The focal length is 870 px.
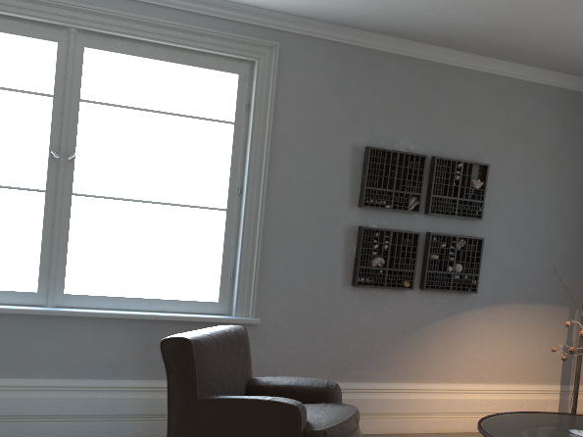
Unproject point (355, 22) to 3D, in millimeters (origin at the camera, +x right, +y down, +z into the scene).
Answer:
(412, -1260, 5659)

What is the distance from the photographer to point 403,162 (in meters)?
6.02

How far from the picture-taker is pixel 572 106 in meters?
6.70

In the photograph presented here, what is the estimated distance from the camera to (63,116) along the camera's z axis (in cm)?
520

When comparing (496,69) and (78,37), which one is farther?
(496,69)

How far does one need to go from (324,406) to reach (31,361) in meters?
1.79

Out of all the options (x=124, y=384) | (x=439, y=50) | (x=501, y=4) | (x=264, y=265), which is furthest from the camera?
(x=439, y=50)

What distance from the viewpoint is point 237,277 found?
5609mm

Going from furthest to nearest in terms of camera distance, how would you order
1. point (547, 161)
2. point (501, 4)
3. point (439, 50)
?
1. point (547, 161)
2. point (439, 50)
3. point (501, 4)

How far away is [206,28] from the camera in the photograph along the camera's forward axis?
17.9ft

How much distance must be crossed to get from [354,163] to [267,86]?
0.80m

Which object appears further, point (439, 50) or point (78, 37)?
point (439, 50)

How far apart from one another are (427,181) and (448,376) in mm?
1439

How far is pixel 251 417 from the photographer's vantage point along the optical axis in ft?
13.5

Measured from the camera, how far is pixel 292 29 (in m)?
5.73

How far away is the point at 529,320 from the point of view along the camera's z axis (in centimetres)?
658

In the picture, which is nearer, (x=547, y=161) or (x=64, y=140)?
(x=64, y=140)

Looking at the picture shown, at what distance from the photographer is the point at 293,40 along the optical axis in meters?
5.74

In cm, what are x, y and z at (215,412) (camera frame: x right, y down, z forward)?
(-37, 94, 417)

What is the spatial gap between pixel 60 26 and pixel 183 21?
736 millimetres

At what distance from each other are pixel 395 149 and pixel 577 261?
186 centimetres

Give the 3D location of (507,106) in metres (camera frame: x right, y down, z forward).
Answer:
(1.60, -0.83, 6.44)

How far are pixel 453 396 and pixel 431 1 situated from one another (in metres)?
2.87
